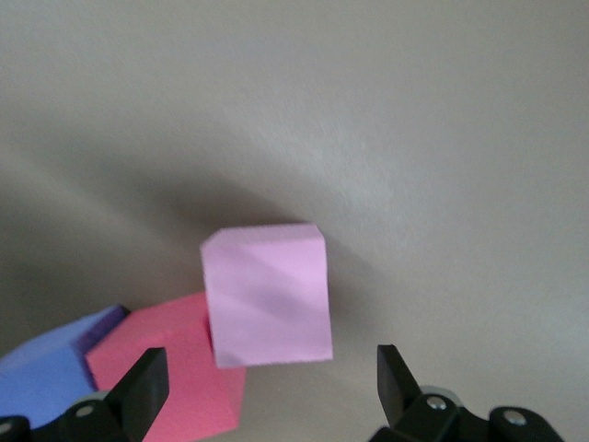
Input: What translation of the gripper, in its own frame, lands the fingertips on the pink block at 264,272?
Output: left by 0.2 inches / up by 1.4 inches / forward by 0.4 inches
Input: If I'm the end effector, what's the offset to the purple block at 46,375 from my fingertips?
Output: left by 4.3 inches / down by 0.6 inches / forward by 0.2 inches
